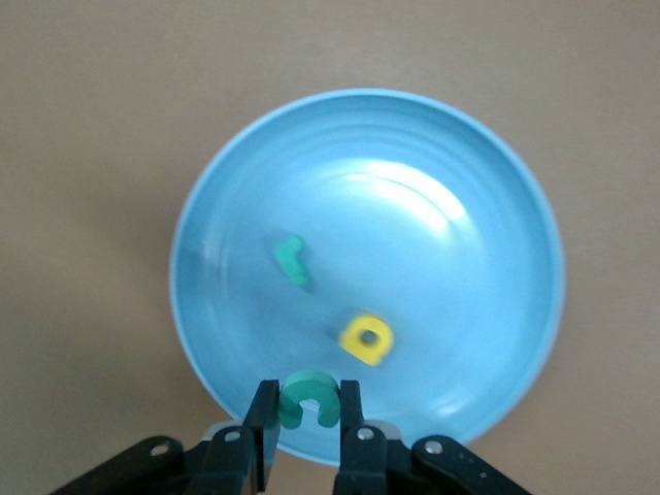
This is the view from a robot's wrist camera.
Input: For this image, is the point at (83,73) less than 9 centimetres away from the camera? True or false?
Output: false
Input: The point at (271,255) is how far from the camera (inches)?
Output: 8.7 inches
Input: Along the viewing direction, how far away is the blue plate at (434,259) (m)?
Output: 0.218 metres
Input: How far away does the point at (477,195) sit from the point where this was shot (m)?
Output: 0.209 metres
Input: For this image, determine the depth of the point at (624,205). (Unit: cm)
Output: 21.5 centimetres
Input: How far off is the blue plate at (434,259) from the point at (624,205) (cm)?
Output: 10.7 centimetres
